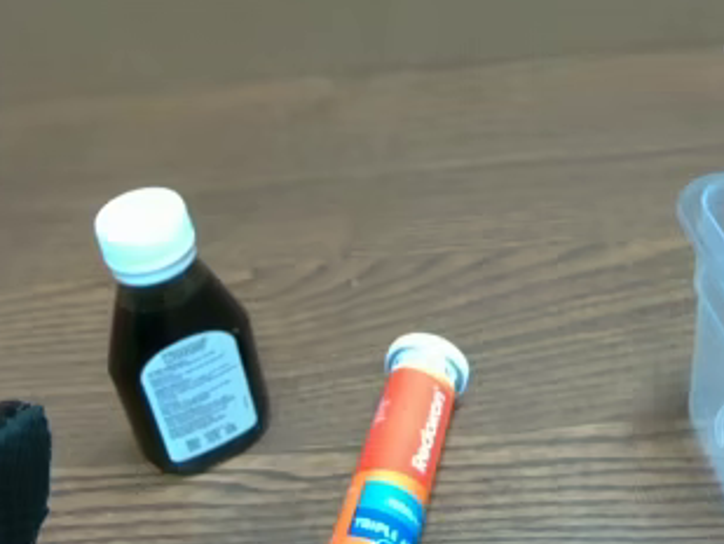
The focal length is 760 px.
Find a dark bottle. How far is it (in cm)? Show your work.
Pixel: (186, 366)
Edges: (110, 345), (242, 312)
Size in the image = sqrt((242 - 110)^2 + (345 - 312)^2) = 136 px
Real size ≈ 4.6 cm
Distance = focal length * real size / size in the image = 760 * 4.6 / 136 = 25.7 cm
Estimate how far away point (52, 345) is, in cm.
36.5
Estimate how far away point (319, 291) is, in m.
0.38
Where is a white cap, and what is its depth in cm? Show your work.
Pixel: (144, 230)
Edges: (131, 193), (161, 282)
Size in the image = sqrt((161 - 131)^2 + (282 - 193)^2) = 94 px
Real size ≈ 3.2 cm
Distance = focal length * real size / size in the image = 760 * 3.2 / 94 = 25.9 cm
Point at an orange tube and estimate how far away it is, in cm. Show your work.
Pixel: (378, 526)
Edges: (359, 461), (432, 484)
Size in the image = sqrt((432 - 359)^2 + (484 - 461)^2) = 77 px
Real size ≈ 2.6 cm
Distance = focal length * real size / size in the image = 760 * 2.6 / 77 = 25.7 cm
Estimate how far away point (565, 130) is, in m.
0.51
